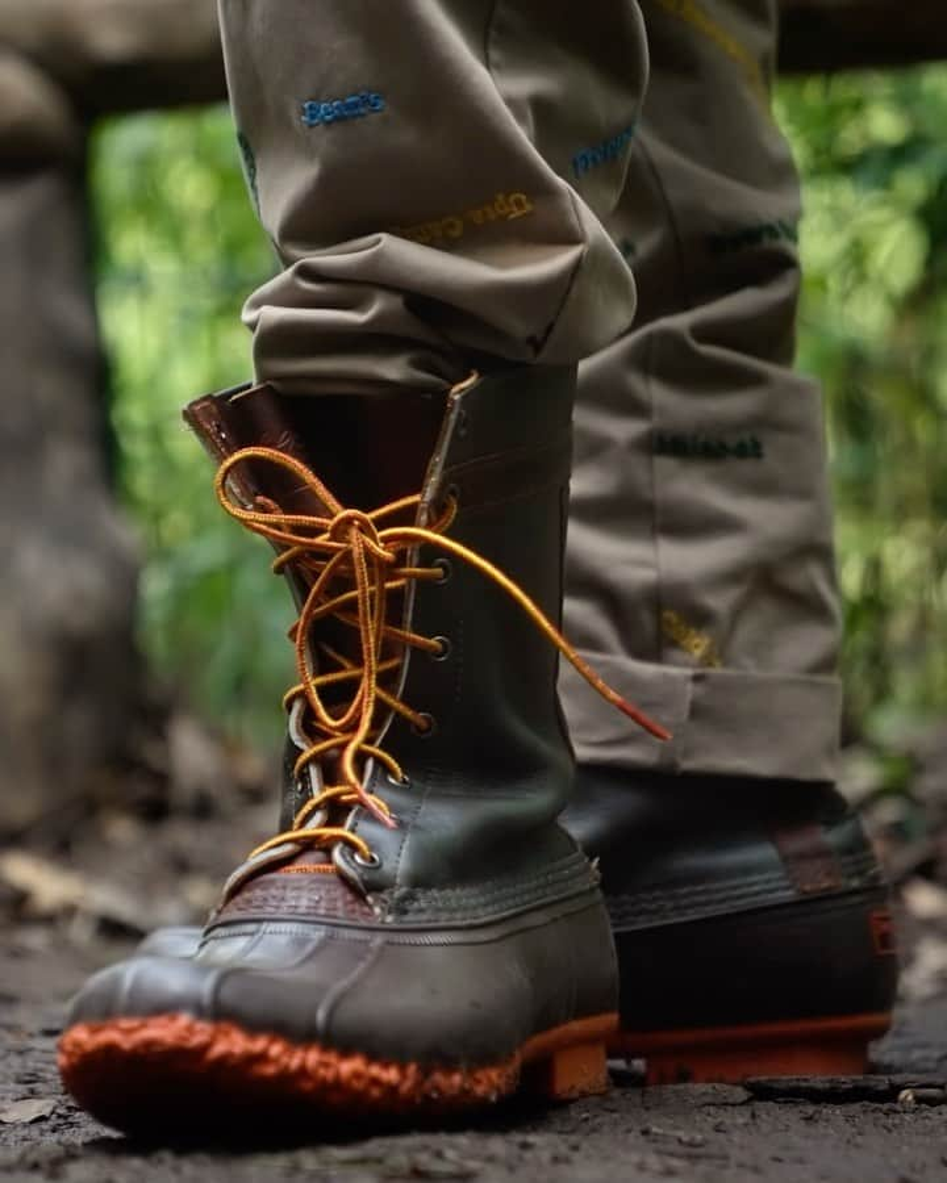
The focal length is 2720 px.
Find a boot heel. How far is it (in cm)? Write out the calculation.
Position in the image: (758, 1052)
Endpoints: (626, 1054), (887, 1028)
Span in pixels = √((887 − 626)² + (1054 − 1028)²) = 262 px
Actual span ≈ 11.8 cm
Depth = focal length × actual span / span in pixels = 2720 × 11.8 / 262 = 122.5 cm
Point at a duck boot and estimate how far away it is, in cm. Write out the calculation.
Position in the image: (391, 788)
Endpoints: (333, 1108), (464, 383)
Span in pixels = √((464 − 333)² + (1108 − 383)²) = 737 px
Actual span ≈ 28.4 cm
Depth = focal length × actual span / span in pixels = 2720 × 28.4 / 737 = 104.8 cm
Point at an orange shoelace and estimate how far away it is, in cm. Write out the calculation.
Position in the image: (364, 613)
Endpoints: (301, 463), (392, 826)
Span in pixels = √((392 − 301)² + (826 − 463)²) = 374 px
Actual span ≈ 14.4 cm
Depth = focal length × actual span / span in pixels = 2720 × 14.4 / 374 = 104.7 cm
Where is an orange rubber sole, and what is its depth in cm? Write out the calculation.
Position in the image: (304, 1074)
Endpoints: (59, 1070), (608, 1078)
Span in pixels = √((608 − 59)² + (1078 − 1070)²) = 549 px
Actual span ≈ 19.0 cm
Depth = focal length × actual span / span in pixels = 2720 × 19.0 / 549 = 94.1 cm
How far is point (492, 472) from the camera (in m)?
1.065
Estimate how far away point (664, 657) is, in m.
1.245
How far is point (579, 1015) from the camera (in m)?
1.078
